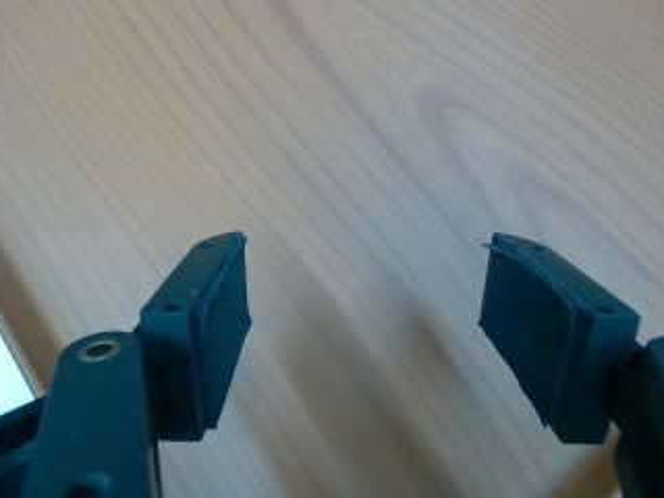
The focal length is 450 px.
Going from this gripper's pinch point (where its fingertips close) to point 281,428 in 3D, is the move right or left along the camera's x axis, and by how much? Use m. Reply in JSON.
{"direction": "left", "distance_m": 0.021}

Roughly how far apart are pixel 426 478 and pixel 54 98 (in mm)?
168

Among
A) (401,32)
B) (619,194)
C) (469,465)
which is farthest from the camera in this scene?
(401,32)

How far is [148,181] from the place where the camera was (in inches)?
5.65

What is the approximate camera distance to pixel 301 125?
147 mm

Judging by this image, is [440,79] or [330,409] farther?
[440,79]

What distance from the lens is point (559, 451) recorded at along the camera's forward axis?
0.114 meters

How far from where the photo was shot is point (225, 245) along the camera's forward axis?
0.092m

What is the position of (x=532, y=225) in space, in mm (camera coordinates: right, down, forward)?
(59, -7, 132)

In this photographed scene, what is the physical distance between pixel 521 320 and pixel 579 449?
0.173 feet

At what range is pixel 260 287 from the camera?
131 mm

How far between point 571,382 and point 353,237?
73 millimetres

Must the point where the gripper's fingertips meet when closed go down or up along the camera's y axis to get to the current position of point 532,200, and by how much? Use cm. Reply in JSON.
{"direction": "up", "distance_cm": 2.1}

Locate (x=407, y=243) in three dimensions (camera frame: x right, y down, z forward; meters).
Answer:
(0.022, -0.002, 0.132)

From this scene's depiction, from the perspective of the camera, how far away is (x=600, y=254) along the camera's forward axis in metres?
0.129

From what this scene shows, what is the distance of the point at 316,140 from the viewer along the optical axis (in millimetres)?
145

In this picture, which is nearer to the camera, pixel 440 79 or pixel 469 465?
pixel 469 465

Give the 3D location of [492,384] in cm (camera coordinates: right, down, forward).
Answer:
(4.2, 3.6, 11.9)

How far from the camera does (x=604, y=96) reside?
14.5cm

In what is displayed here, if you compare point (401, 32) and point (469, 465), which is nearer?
point (469, 465)

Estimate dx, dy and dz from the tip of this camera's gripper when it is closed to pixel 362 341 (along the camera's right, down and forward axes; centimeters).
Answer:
(0.1, 1.9, 1.2)

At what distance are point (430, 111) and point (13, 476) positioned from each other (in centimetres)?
13.7

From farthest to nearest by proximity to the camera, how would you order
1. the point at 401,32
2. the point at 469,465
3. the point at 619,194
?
the point at 401,32, the point at 619,194, the point at 469,465

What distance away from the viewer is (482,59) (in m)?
0.151

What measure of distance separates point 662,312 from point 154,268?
0.144 m

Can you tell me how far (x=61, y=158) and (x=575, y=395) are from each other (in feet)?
0.520

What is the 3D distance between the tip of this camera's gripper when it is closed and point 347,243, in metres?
0.023
